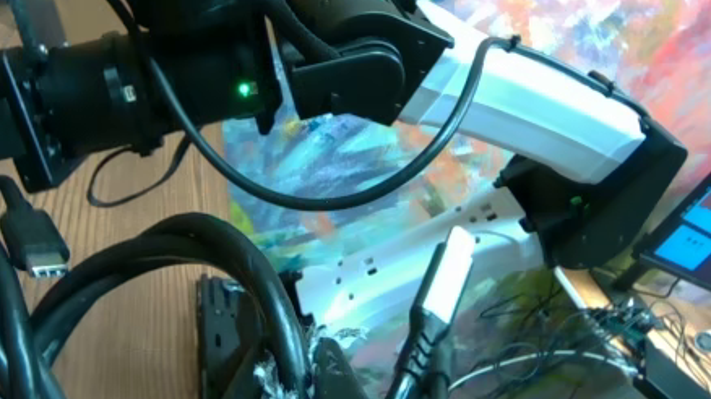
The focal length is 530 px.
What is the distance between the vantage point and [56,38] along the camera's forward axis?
0.823ft

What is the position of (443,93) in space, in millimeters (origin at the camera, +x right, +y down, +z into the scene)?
(49, -60, 298)

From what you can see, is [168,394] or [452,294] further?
[168,394]

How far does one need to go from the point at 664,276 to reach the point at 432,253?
1251 mm

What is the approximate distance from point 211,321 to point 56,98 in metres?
0.380

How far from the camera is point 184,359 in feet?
1.787

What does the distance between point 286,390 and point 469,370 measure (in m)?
1.722

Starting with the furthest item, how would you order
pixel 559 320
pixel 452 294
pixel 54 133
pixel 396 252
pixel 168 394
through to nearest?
pixel 559 320
pixel 168 394
pixel 396 252
pixel 452 294
pixel 54 133

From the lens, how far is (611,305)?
1393mm

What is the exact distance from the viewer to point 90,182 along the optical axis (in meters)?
0.608

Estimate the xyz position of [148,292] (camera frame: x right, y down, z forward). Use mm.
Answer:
(-231, 104, 574)

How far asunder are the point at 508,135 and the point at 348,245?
0.968m

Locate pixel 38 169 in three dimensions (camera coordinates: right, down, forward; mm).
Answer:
(-143, -13, 224)

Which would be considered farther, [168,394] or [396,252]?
[168,394]

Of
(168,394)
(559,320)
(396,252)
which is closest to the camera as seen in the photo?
(396,252)

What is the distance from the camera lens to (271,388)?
0.073 metres

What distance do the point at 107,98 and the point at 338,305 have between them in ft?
0.823

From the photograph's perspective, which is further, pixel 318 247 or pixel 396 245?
pixel 318 247

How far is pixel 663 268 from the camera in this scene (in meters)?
1.391

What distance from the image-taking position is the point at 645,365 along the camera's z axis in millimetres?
1235

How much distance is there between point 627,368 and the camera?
1.235 metres

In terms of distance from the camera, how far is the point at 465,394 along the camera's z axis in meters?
1.535

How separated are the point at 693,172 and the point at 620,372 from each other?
1.683ft
